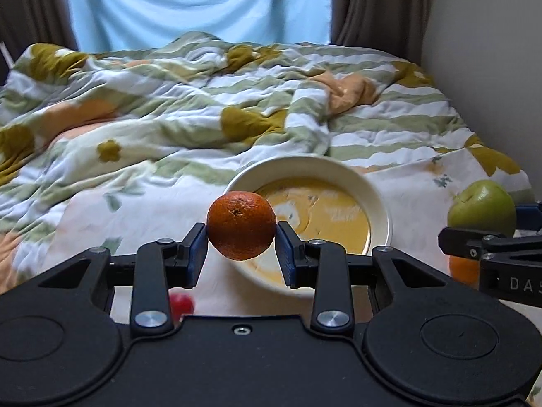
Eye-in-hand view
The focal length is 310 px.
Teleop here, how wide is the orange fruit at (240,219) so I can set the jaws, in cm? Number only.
3.0
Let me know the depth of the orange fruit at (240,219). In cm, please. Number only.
12.6
